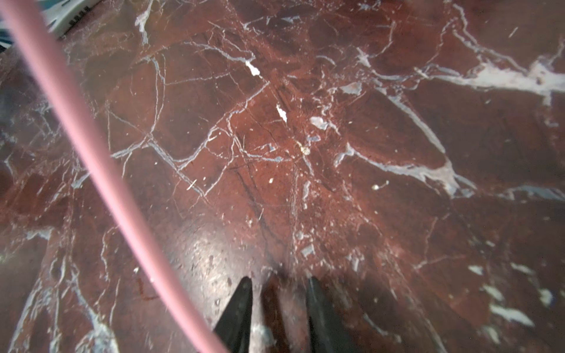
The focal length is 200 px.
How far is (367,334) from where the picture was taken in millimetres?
88

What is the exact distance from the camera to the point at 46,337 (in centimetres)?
13.0

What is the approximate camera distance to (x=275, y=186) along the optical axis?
0.406ft

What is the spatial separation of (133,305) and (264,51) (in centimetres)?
19.6

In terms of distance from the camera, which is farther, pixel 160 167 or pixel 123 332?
pixel 160 167

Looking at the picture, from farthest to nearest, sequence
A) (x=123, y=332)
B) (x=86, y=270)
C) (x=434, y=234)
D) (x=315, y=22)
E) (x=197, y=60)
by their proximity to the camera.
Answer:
(x=197, y=60) → (x=315, y=22) → (x=86, y=270) → (x=123, y=332) → (x=434, y=234)

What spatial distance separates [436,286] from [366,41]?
0.485 feet

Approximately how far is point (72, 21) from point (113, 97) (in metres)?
0.217

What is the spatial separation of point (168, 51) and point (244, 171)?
167mm

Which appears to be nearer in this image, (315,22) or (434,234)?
(434,234)

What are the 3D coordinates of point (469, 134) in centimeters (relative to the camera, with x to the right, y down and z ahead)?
(10.2, -1.9, 10.5)

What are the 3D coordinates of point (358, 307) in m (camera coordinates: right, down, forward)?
(0.038, 0.058, 0.092)

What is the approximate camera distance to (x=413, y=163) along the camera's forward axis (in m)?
0.108

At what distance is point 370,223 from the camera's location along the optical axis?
4.04 inches

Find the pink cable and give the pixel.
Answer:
(91, 146)

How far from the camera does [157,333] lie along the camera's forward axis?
11.2cm

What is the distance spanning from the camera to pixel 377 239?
0.327 feet

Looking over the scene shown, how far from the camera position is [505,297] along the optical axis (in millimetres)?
81
